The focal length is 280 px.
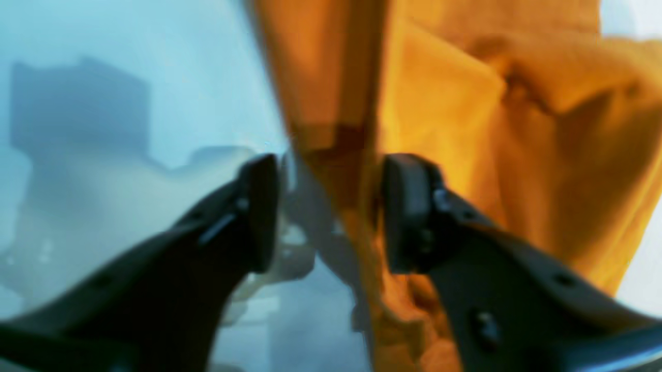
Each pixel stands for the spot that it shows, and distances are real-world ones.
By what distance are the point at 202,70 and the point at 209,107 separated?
0.02 m

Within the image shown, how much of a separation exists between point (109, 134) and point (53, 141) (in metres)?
0.02

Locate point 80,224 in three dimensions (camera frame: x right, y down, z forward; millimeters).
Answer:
(-117, 16, 127)

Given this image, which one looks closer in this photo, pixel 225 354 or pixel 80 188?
pixel 80 188

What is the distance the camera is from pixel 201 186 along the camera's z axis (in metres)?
0.14

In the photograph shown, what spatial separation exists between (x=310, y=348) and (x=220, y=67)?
0.18 metres

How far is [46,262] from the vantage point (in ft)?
0.42

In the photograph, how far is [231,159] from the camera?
137 mm

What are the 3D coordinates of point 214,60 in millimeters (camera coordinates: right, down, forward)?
(-53, -56, 122)

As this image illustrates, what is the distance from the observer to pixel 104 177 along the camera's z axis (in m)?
0.12

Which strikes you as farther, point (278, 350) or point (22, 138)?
point (278, 350)

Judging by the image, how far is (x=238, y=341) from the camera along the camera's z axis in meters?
0.18

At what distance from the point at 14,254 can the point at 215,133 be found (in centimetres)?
10.5

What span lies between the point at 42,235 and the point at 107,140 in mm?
54

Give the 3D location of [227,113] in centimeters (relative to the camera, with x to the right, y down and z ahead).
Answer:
(-5.1, -3.5, 13.0)

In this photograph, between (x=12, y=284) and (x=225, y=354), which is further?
(x=225, y=354)

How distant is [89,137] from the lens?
11.8cm

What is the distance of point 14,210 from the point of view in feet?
0.39

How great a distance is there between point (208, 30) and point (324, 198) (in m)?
0.10

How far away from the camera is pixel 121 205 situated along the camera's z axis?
128 millimetres

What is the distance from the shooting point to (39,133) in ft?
0.37
